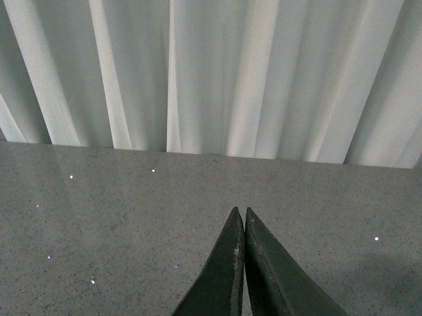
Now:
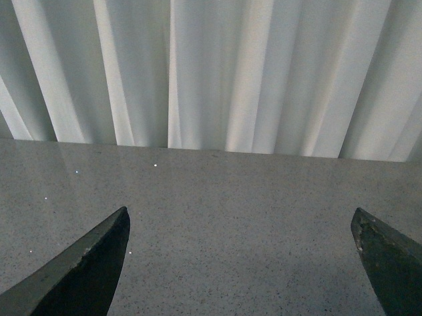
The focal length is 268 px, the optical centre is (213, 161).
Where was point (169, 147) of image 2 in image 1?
[168, 150]
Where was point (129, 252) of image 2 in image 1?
[124, 266]
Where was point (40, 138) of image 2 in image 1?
[33, 140]
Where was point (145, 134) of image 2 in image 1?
[143, 137]
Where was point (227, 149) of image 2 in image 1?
[228, 154]
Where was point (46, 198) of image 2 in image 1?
[38, 206]
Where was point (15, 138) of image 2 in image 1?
[7, 140]
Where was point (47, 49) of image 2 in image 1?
[40, 48]
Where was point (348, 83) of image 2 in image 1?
[356, 87]
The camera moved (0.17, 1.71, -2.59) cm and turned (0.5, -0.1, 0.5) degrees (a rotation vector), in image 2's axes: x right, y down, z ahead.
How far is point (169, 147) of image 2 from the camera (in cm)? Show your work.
Match in image 1: (168, 150)
Lens distortion: small
With the camera's turn undone = (168, 150) rotated by (-0.5, 0.1, -0.5) degrees = (168, 153)
Shift in y = 153 − 147 = 6 px, too small to triangulate
Depth by eye ≈ 69.6 cm
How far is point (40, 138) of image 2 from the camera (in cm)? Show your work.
Match in image 1: (33, 140)
Lens distortion: small
With the camera's turn undone = (33, 140) rotated by (-0.5, 0.1, -0.5) degrees = (34, 144)
Shift in x = 34 − 40 = -6 px, too small to triangulate
Depth by eye ≈ 70.0 cm
